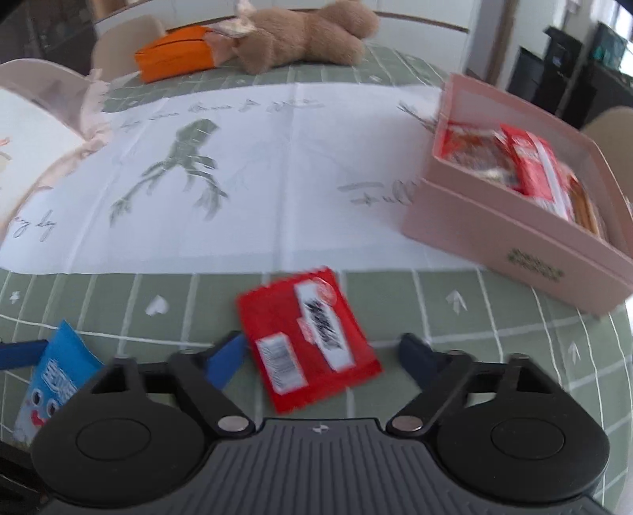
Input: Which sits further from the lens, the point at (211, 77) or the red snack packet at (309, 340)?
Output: point at (211, 77)
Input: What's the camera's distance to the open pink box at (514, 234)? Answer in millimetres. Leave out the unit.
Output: 156
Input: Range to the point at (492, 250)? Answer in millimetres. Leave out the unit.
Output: 176
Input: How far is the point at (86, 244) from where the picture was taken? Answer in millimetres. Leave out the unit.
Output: 201
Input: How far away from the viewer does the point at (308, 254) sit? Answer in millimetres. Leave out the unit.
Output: 196
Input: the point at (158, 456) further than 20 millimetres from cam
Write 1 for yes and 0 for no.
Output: 1
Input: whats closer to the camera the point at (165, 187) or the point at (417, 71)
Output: point at (165, 187)
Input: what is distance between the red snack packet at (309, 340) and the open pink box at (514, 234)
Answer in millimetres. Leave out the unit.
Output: 140
